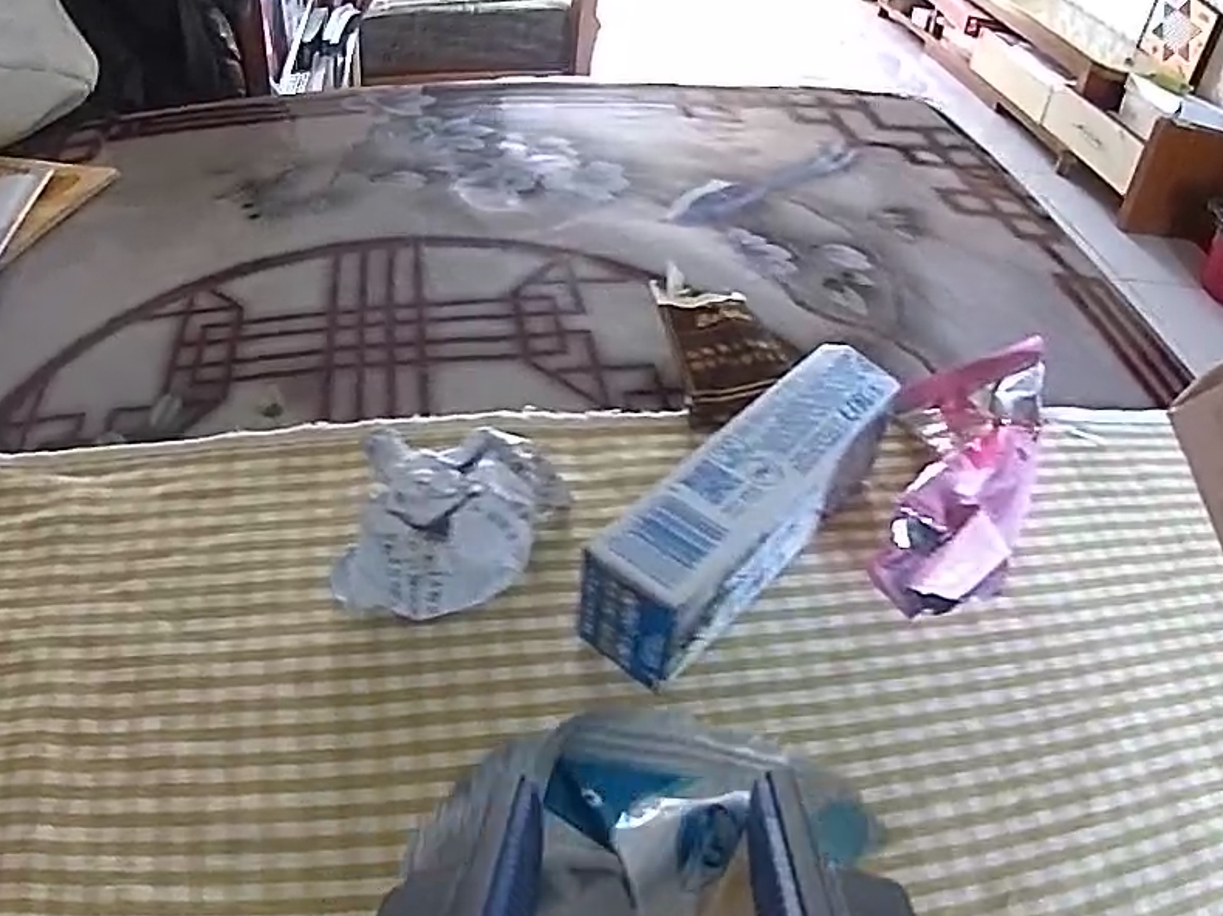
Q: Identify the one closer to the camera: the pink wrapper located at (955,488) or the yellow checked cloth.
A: yellow checked cloth
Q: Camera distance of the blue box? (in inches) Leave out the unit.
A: 11.8
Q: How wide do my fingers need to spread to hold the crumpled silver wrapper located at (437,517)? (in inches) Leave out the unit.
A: 2.3
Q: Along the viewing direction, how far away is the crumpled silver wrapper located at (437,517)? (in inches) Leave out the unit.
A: 11.7
